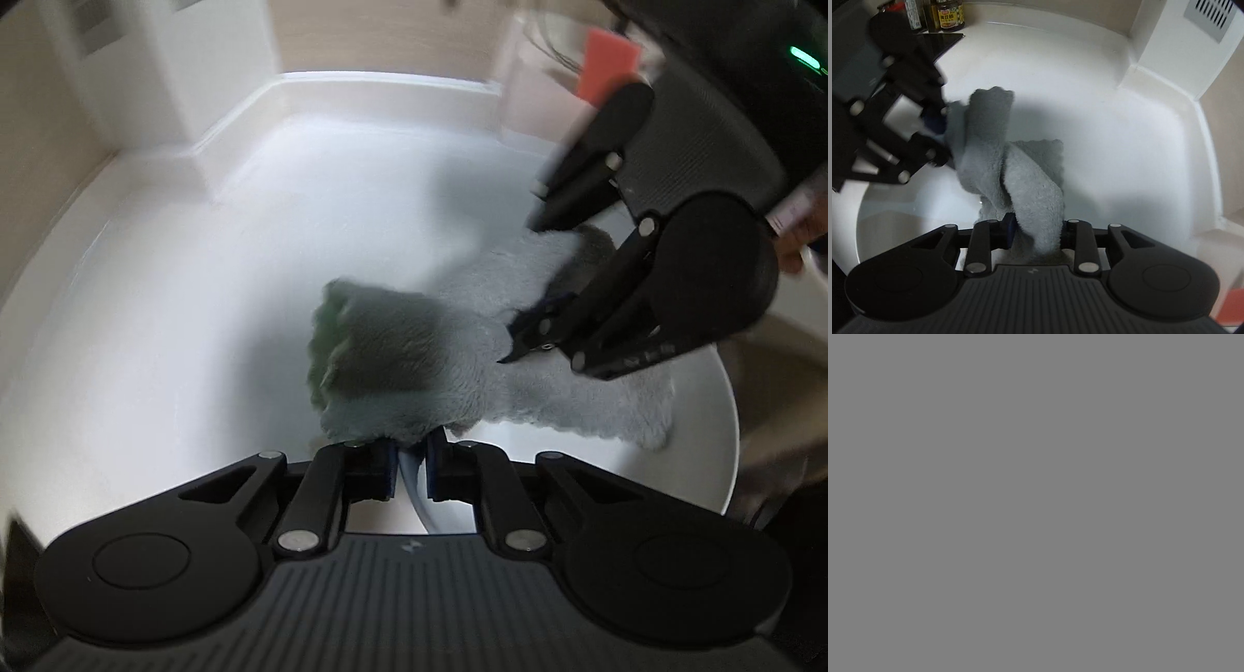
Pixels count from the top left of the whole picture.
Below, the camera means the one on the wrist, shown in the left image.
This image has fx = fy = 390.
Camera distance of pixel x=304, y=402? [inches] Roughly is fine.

It's about 9 inches away.

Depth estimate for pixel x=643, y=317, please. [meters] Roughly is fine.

It's about 0.13 meters away.

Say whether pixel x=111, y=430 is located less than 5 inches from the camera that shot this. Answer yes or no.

no

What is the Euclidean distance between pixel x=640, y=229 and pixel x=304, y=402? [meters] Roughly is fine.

Approximately 0.20 meters.

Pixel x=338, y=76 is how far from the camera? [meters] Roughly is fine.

Somewhere near 0.33 meters.

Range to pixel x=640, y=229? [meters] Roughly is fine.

It's 0.13 meters away.

